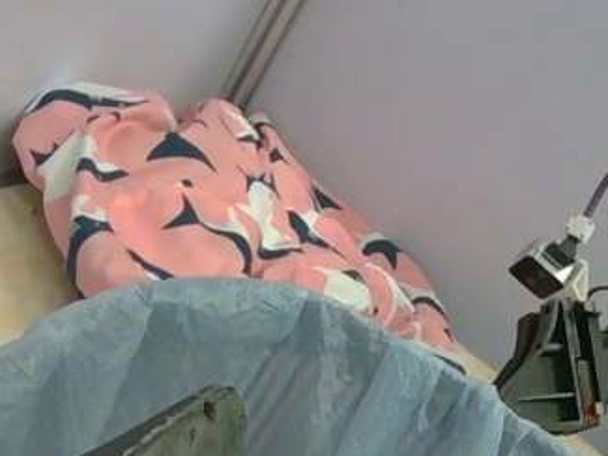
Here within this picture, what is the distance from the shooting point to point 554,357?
581mm

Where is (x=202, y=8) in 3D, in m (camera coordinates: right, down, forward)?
(-0.101, -0.232, 0.921)

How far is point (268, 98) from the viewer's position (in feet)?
3.522

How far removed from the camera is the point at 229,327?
255 mm

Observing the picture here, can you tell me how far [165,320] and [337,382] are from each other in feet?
0.225

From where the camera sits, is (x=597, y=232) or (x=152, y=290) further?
(x=597, y=232)

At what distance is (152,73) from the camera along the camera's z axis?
923 mm

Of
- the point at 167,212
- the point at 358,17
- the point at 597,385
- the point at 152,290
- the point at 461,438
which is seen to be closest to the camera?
the point at 152,290

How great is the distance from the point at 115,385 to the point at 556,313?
43.7cm

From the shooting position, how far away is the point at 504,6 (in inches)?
35.49

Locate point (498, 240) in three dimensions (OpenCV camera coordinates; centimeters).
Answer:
(23.9, 1.4, 97.2)

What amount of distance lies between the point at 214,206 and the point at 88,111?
0.147 m

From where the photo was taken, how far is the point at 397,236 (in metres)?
1.036

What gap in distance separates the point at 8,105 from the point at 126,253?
210mm

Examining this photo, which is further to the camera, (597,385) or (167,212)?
(167,212)

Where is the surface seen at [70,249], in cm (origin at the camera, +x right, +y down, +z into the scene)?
(-16.9, 1.8, 64.9)

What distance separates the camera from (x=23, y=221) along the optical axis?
0.739 m

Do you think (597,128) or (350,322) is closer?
(350,322)

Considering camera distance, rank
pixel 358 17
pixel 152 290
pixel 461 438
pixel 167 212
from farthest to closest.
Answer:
pixel 358 17, pixel 167 212, pixel 461 438, pixel 152 290

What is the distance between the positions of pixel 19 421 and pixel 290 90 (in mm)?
892

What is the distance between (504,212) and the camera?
3.148 ft

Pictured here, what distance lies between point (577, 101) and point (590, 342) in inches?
15.55

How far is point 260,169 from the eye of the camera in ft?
2.748
